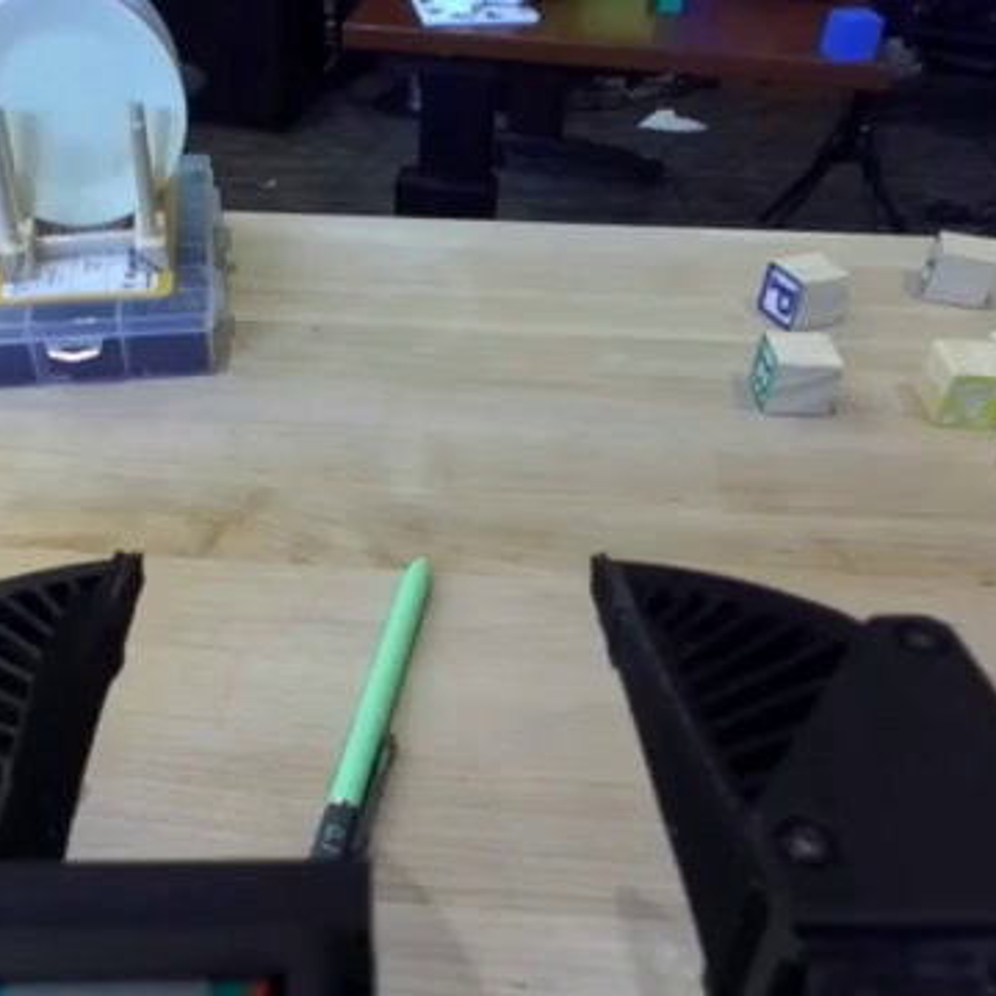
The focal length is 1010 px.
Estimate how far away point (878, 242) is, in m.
0.623
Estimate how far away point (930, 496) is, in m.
0.438
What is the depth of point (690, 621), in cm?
15.8
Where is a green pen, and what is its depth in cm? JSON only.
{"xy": [361, 756], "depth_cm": 32.7}
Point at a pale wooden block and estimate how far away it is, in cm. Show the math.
Pixel: (969, 383)
Endpoints: (966, 341), (966, 427)
Span in pixels = 427 - 341 = 86 px
Real span ~ 4.0 cm
Distance from the camera = focal length * real span / span in pixels = 1010 * 4.0 / 86 = 47.0 cm
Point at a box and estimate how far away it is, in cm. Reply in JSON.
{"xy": [65, 341], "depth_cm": 48.0}
